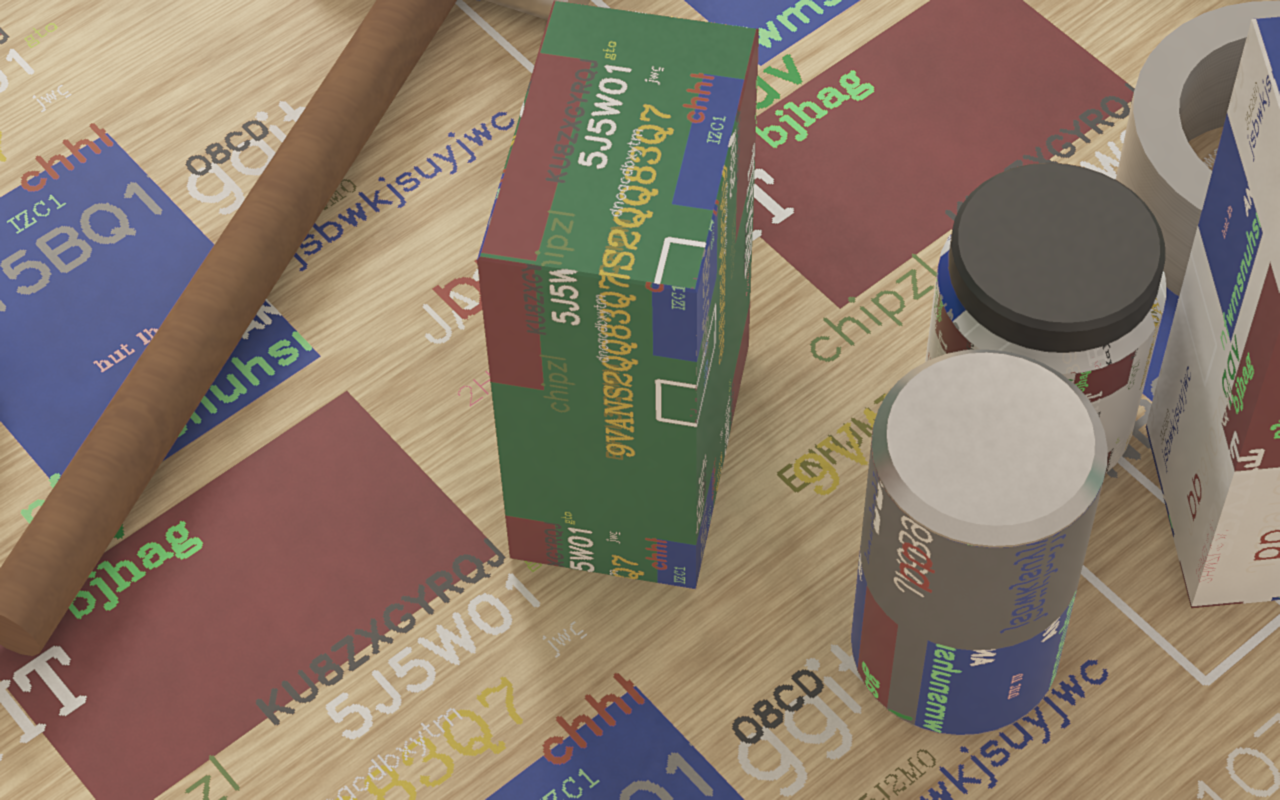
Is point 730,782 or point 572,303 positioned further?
point 730,782

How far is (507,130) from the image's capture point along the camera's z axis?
3.134ft

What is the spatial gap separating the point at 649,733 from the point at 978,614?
124mm

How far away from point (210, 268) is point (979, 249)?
266 millimetres

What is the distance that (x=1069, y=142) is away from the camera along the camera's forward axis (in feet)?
3.110

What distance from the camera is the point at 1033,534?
716 millimetres

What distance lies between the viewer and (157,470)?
2.868 ft

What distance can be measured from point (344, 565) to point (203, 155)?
0.606 ft

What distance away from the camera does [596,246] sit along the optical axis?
2.364 feet

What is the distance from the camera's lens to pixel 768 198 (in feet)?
3.070

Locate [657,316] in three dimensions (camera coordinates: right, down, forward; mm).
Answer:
(5, -23, 724)

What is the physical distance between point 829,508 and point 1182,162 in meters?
0.168

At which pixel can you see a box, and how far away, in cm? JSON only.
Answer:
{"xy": [622, 289], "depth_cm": 71.7}

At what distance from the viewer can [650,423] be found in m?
0.769

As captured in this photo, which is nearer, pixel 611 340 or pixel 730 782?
pixel 611 340

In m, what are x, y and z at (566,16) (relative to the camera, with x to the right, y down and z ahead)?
(-0.022, -0.113, 0.769)

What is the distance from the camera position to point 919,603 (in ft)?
2.468

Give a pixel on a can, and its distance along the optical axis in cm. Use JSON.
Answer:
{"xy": [973, 538], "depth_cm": 71.5}

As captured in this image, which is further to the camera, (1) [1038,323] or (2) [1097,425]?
(1) [1038,323]
